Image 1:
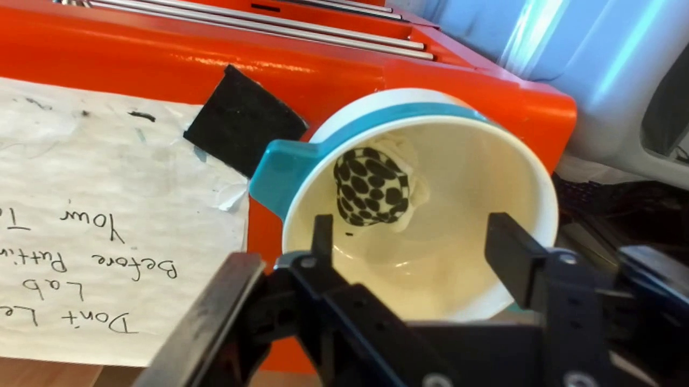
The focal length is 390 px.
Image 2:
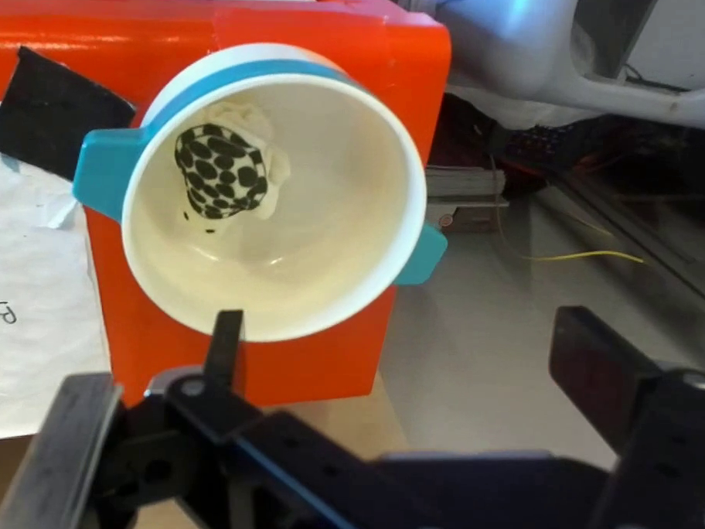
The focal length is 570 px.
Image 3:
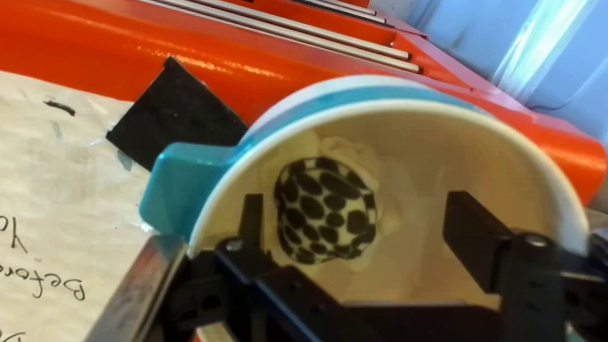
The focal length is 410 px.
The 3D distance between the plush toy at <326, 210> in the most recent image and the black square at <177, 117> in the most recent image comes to 75 millimetres.
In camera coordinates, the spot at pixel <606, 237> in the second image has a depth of 1214 millimetres.
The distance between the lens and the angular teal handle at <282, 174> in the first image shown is 166 millimetres.
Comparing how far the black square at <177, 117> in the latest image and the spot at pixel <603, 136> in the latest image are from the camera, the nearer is the black square at <177, 117> in the latest image.
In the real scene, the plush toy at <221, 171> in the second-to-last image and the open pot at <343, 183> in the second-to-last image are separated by 63 millimetres, point to point.
